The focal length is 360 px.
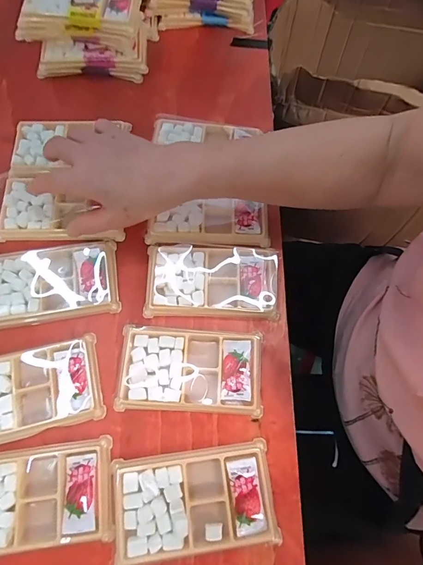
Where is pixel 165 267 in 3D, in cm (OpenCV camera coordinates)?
(-4.9, -1.6, 37.6)

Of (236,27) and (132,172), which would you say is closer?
(132,172)

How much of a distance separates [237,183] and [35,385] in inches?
10.35

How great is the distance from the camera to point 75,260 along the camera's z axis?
1.229 feet

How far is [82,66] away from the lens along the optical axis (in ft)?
1.522

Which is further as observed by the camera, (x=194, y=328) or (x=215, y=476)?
(x=194, y=328)

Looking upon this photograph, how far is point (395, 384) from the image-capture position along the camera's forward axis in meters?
0.309

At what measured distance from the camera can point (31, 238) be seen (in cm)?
39.0

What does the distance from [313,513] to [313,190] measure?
0.699 metres

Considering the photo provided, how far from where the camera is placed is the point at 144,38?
0.498 m

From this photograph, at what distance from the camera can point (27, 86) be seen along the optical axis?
475 millimetres

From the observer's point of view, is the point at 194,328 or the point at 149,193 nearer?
the point at 149,193

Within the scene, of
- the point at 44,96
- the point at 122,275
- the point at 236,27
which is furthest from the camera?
the point at 236,27

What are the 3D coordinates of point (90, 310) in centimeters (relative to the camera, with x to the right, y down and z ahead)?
(-12.3, 2.8, 36.3)

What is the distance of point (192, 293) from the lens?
36.9cm

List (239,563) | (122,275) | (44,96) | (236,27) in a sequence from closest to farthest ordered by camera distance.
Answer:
(239,563) < (122,275) < (44,96) < (236,27)

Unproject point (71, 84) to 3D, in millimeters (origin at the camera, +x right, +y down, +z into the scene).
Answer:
(-184, -260, 470)

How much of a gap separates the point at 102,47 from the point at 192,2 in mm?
146

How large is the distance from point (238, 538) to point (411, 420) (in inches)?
6.85

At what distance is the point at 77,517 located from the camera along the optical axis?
0.294m

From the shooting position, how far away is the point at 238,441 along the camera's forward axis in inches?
13.01

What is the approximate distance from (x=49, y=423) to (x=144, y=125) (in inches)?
14.17

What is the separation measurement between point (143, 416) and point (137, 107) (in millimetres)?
378
